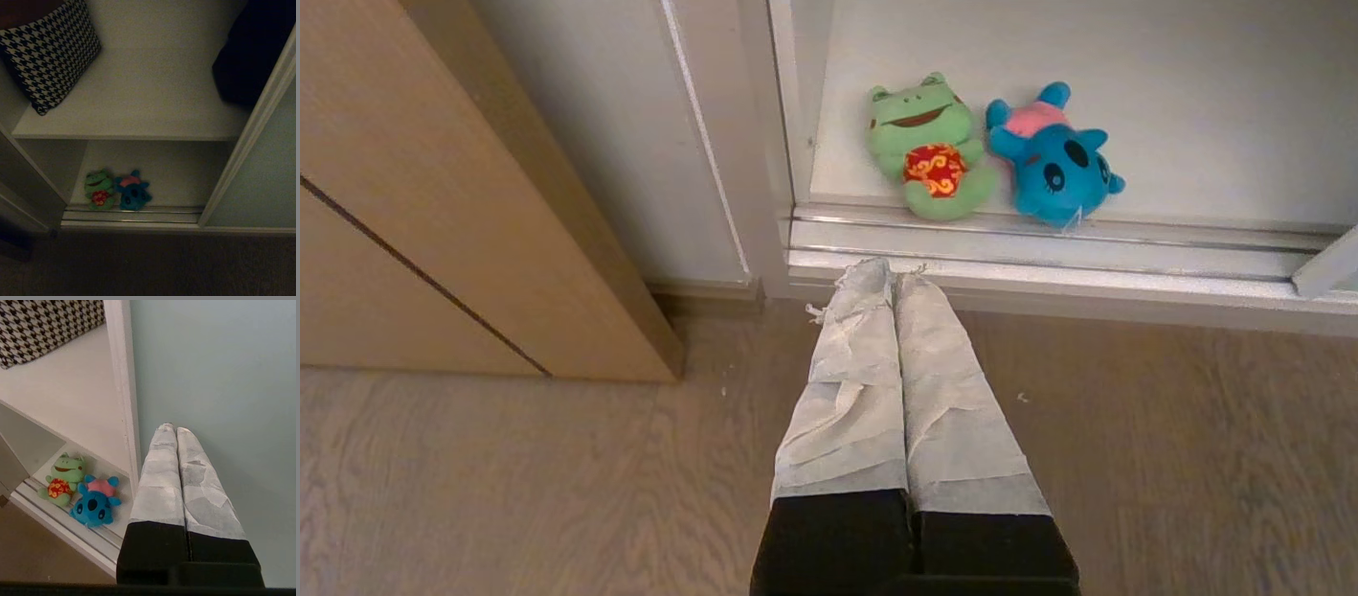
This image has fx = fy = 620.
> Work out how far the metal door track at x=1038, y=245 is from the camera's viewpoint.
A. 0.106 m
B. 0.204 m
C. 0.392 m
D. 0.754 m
D.
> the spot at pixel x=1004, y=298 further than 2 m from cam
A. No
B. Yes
A.
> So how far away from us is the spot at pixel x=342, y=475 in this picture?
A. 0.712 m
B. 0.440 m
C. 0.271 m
A.
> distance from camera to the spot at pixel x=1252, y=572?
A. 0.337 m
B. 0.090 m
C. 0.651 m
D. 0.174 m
C.
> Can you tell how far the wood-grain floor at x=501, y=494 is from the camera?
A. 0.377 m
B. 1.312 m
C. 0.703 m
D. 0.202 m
C.
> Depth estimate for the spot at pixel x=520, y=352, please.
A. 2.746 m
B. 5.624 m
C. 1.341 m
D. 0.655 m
D.
